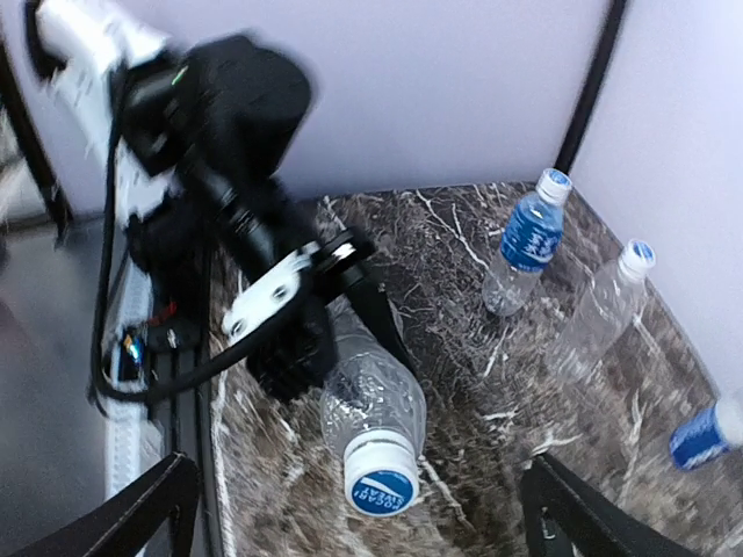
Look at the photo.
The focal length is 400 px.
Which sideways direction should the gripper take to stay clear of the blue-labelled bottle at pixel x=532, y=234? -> Left.
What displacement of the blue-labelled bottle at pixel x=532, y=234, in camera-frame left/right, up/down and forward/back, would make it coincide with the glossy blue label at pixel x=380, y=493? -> 7.0 in left; 5.2 in down; 10.2 in back.
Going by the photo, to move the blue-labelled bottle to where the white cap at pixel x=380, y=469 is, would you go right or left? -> Left.
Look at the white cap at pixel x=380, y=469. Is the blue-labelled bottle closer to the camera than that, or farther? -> Farther.
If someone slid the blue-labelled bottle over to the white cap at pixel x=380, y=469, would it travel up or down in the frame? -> Down.
